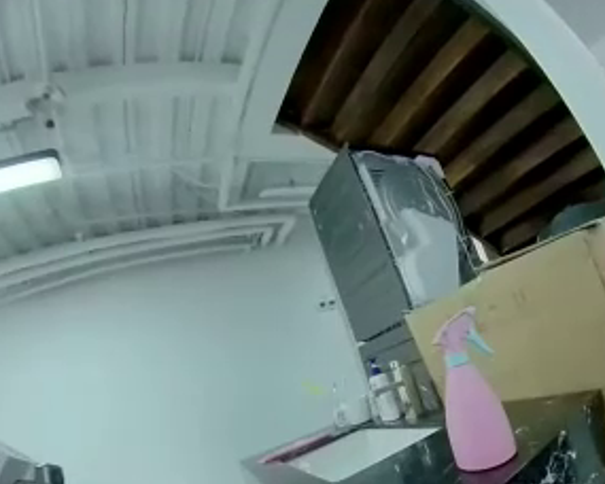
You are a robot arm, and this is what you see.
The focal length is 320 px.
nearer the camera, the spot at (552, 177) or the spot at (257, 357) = the spot at (552, 177)
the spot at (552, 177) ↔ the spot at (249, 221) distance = 244 cm
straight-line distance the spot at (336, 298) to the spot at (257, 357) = 106 cm
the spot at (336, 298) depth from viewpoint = 335 cm
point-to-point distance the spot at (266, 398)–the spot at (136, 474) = 124 cm
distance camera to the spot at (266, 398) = 259 cm
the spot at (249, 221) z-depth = 291 cm
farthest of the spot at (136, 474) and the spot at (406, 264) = the spot at (136, 474)
